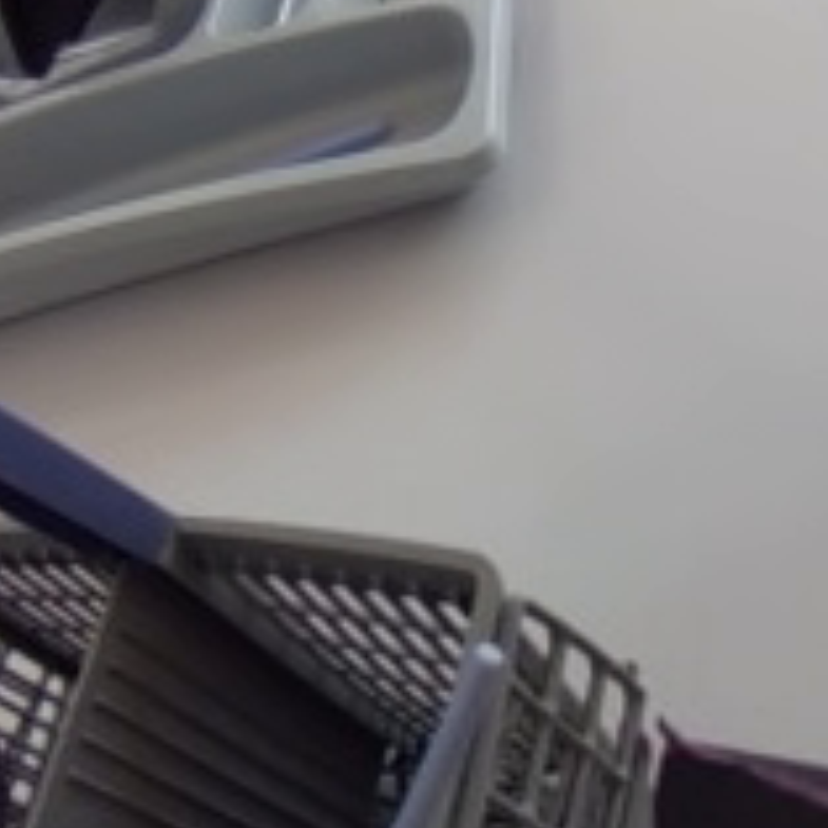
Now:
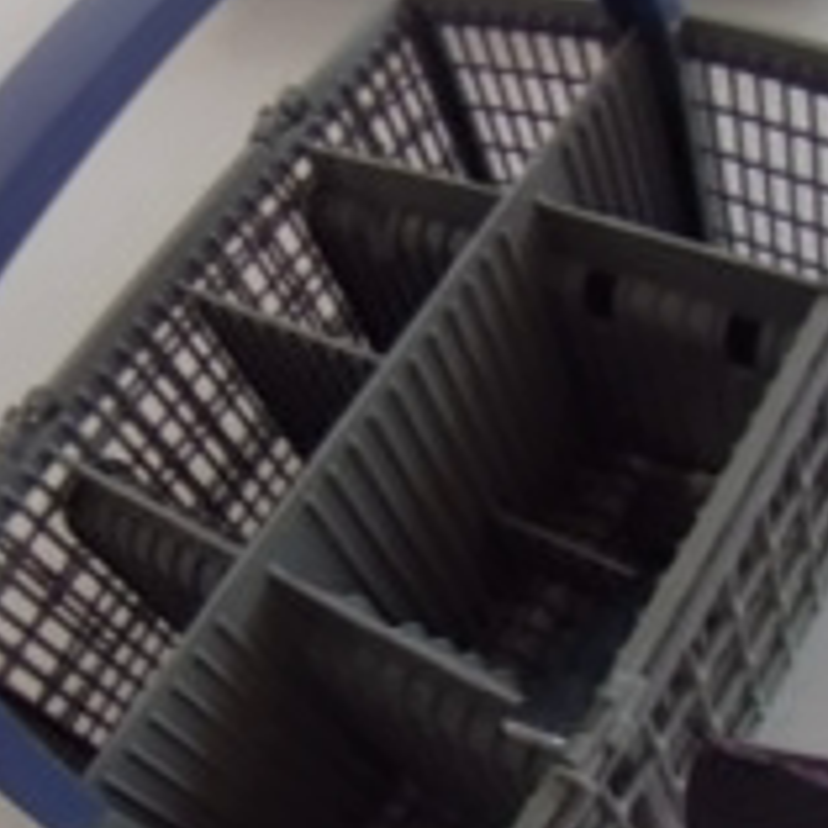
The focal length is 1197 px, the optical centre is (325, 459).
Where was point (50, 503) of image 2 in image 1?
out of view
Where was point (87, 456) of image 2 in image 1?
out of view
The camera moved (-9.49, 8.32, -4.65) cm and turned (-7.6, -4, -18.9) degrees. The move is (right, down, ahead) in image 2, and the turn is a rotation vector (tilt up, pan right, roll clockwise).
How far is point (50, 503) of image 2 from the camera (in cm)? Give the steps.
Match in image 1: out of view, so can't triangulate
Depth ≈ 27.0 cm
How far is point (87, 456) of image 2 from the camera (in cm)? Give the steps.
Match in image 1: out of view, so can't triangulate
Depth ≈ 27.3 cm
